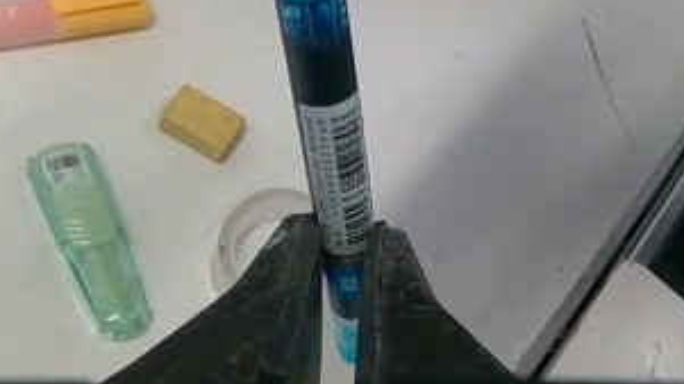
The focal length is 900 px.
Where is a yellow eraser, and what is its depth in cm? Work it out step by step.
Location: (203, 123)
Opposite edges: (169, 104), (234, 142)
Apparent size = √((234 - 169)² + (142 - 104)²) = 75 px
Actual size ≈ 3.3 cm
Depth = focal length · actual size / apparent size = 900 · 3.3 / 75 = 39.6 cm
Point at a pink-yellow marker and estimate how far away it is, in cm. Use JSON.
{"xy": [92, 10], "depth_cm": 40.0}
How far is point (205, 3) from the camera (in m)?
0.440
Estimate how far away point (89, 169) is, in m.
0.361
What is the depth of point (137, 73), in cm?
40.6
